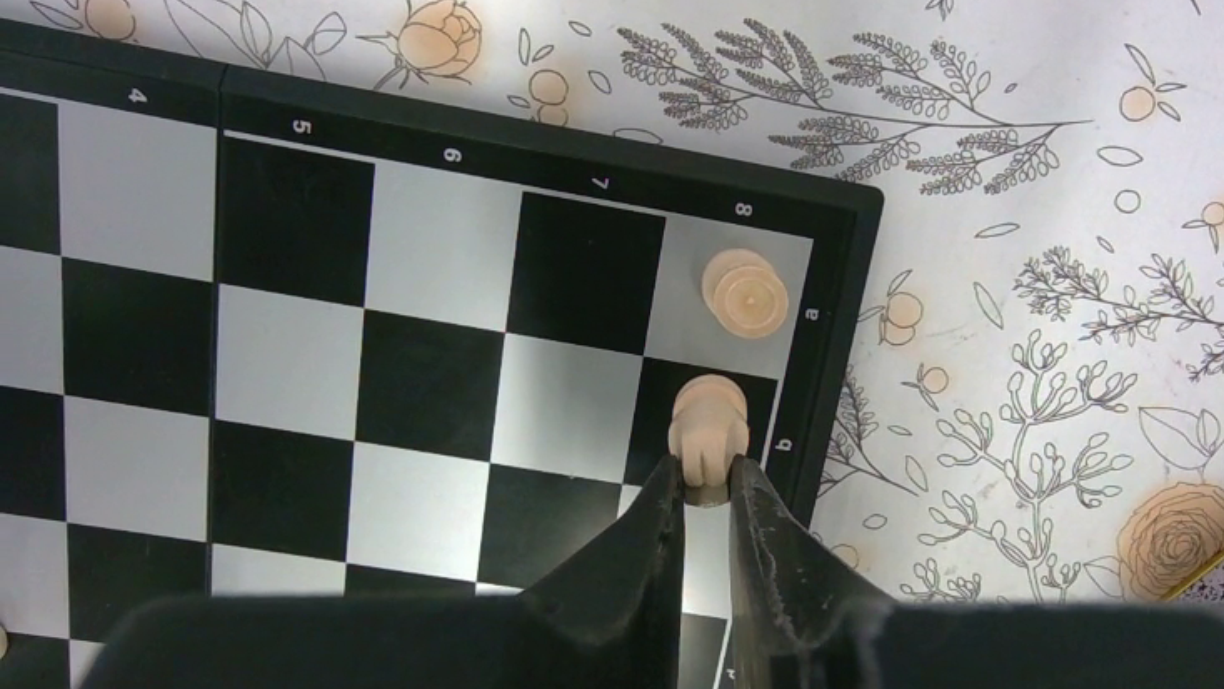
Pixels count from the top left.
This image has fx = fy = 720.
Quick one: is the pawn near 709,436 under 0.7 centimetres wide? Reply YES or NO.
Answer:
NO
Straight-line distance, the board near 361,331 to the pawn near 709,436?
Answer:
8.3 centimetres
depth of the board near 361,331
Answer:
16.1 centimetres
